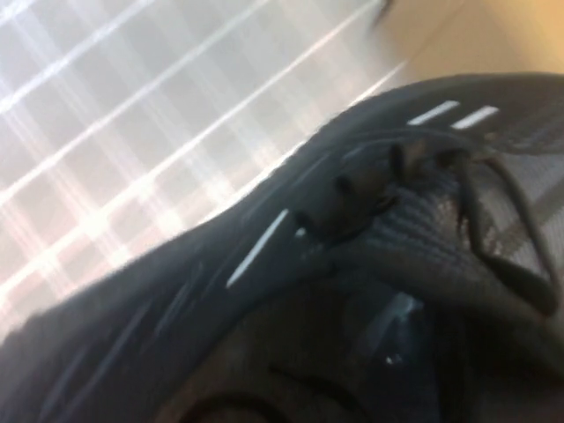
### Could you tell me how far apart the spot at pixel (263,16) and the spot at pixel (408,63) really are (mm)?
111 mm

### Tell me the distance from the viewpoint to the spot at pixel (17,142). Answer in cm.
37 cm

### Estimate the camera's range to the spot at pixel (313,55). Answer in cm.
39 cm

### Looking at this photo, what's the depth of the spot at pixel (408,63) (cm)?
39 cm

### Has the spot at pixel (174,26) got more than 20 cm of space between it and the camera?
yes

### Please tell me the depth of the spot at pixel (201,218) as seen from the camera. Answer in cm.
38 cm

